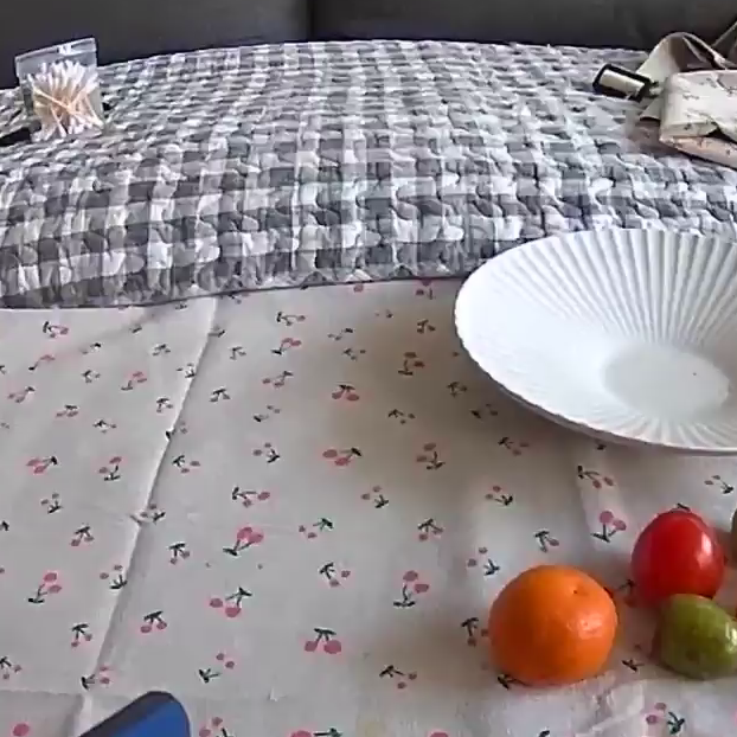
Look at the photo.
Q: The green oval fruit at (702,641) should sit in the middle of the final image. Trimming is not allowed, only adding canvas: which side, left or right?
1: right 2: left
A: 1
Q: If the large round orange at (550,620) were pushed sideways until it fit snugly against the shiny red tomato at (675,556), which way would it travel in the photo, left or right?
1: right 2: left
A: 1
Q: If you reflected this image in a mirror held along its side edge, would the reflection show the large round orange at (550,620) to the right or left of the shiny red tomato at (675,556)?
1: right 2: left
A: 1
